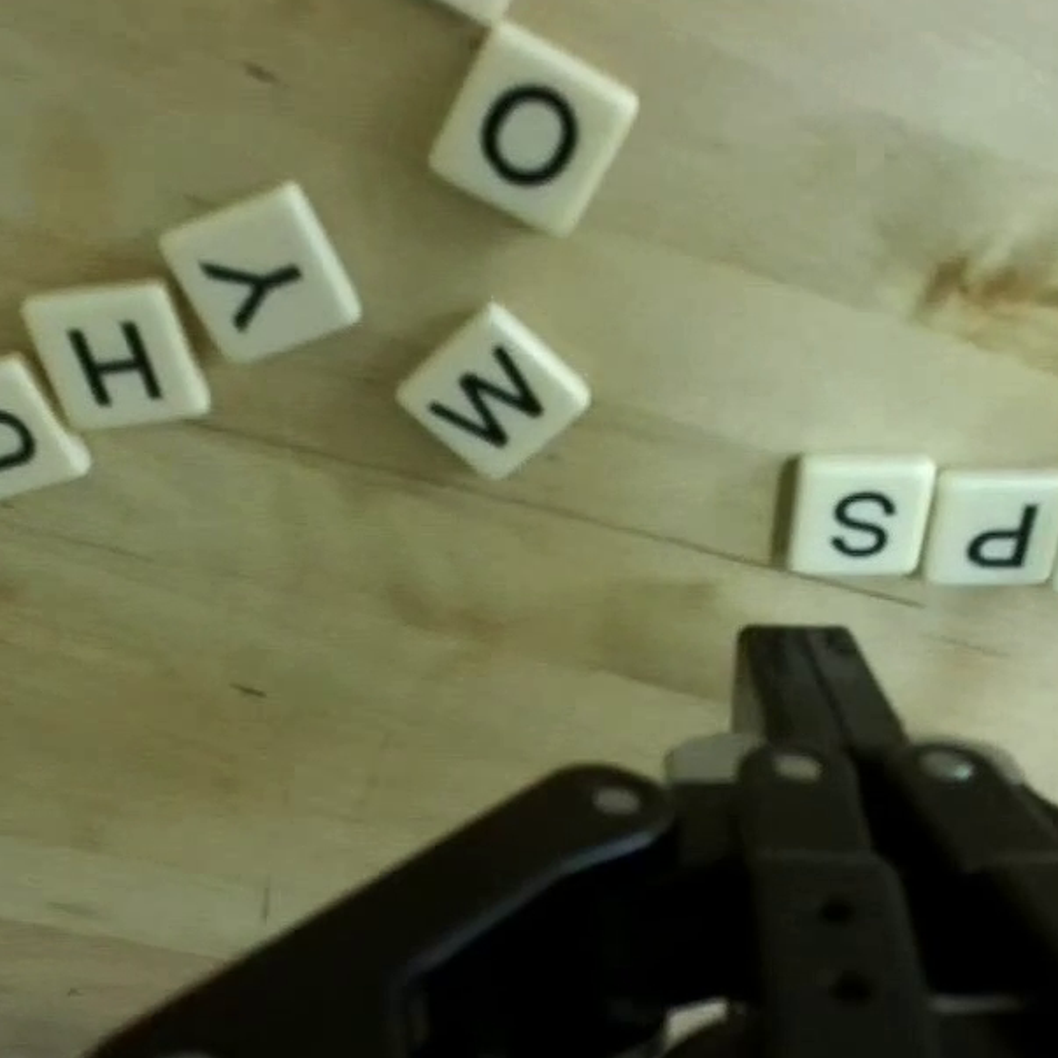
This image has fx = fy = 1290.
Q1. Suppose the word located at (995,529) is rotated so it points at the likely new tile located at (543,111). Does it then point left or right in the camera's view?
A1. left

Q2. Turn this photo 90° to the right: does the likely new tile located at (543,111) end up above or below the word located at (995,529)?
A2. above

